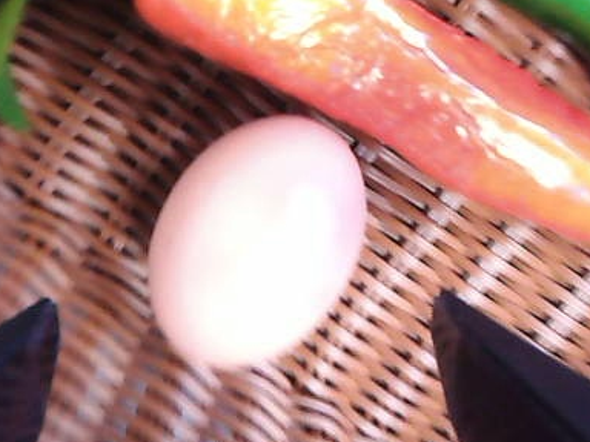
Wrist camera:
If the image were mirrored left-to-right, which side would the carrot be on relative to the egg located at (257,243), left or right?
left

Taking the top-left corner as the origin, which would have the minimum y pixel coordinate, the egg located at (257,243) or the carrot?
the carrot

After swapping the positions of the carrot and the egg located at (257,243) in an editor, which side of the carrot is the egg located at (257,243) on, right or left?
right

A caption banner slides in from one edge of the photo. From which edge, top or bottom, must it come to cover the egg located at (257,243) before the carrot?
bottom

